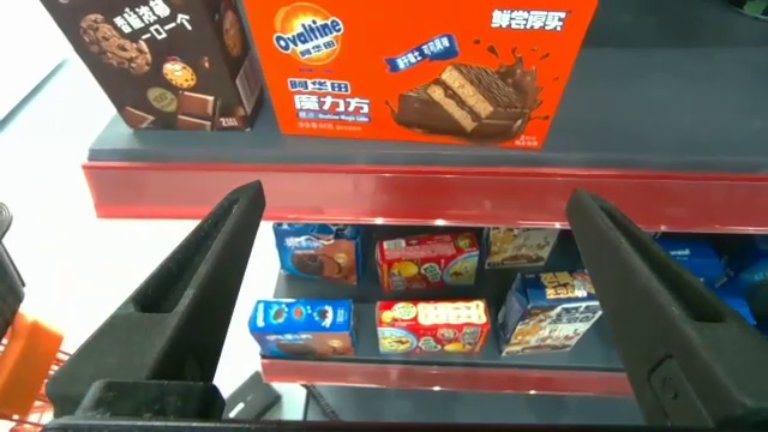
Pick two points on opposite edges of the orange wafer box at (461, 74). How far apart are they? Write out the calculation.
Real size ≈ 15.7 cm
Endpoints: (264, 74), (569, 74)
Apparent size = 569 - 264 = 305 px
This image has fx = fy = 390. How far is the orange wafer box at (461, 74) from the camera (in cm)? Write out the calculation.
Depth = focal length × real size / apparent size = 390 × 15.7 / 305 = 20.1 cm
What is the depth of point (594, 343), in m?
0.534
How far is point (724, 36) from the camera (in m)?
0.305
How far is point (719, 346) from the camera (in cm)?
7.3
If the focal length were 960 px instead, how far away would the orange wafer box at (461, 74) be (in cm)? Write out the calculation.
Depth = focal length × real size / apparent size = 960 × 15.7 / 305 = 49.4 cm
